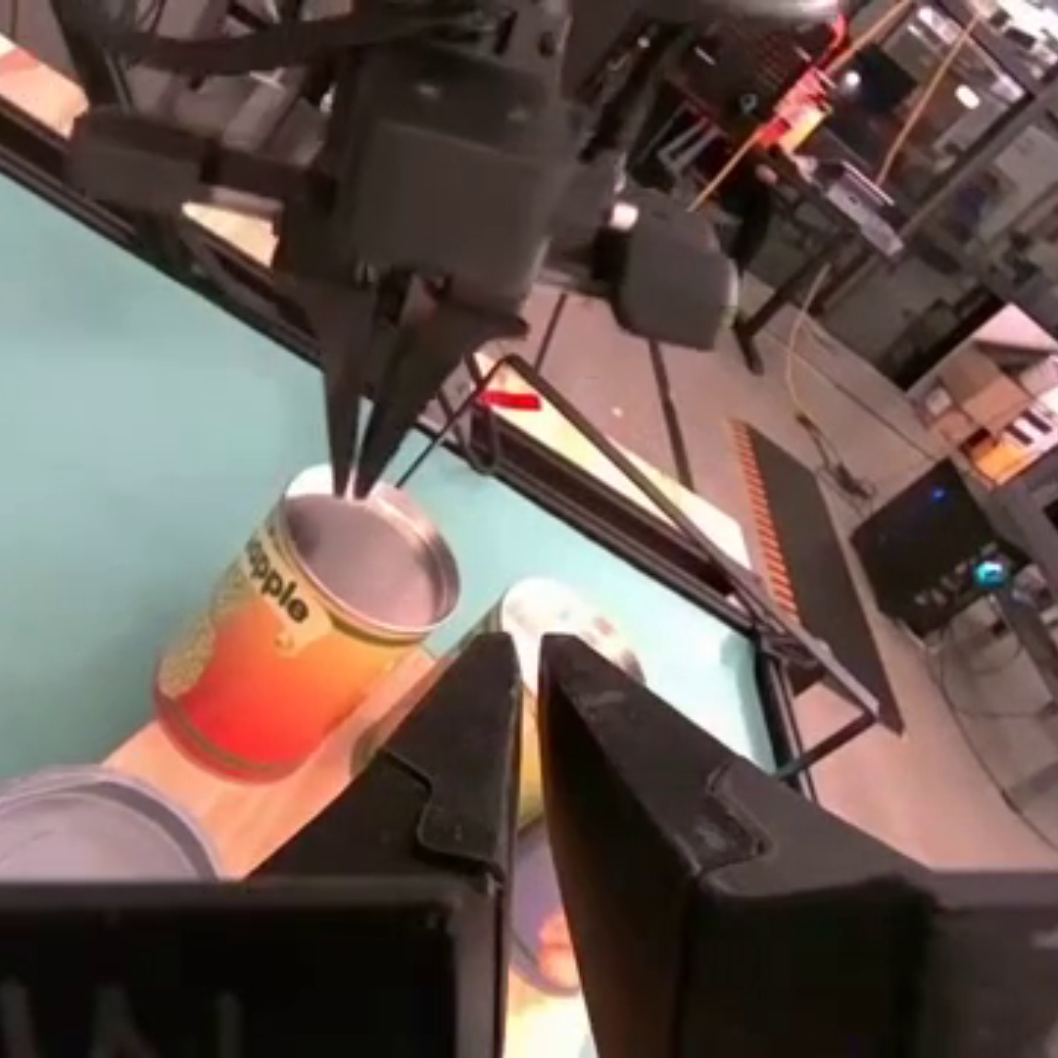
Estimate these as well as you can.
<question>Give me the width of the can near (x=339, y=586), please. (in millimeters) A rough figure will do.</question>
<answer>60</answer>
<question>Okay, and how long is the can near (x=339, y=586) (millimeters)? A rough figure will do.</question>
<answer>117</answer>
